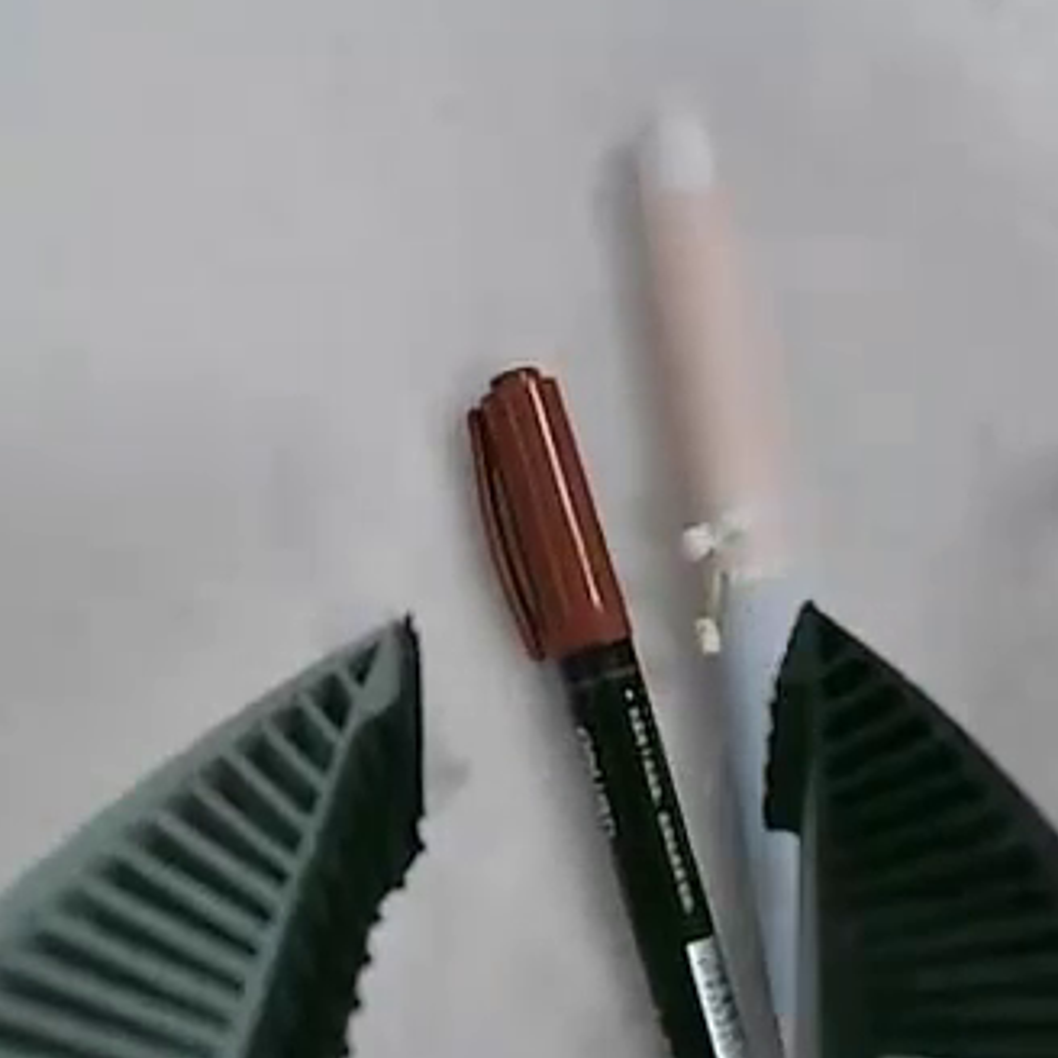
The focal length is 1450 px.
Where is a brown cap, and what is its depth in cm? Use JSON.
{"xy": [543, 524], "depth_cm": 20.7}
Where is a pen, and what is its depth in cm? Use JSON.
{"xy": [714, 369], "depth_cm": 22.2}
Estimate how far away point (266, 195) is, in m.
0.228
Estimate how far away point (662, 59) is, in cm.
23.6
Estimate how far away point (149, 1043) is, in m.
0.085
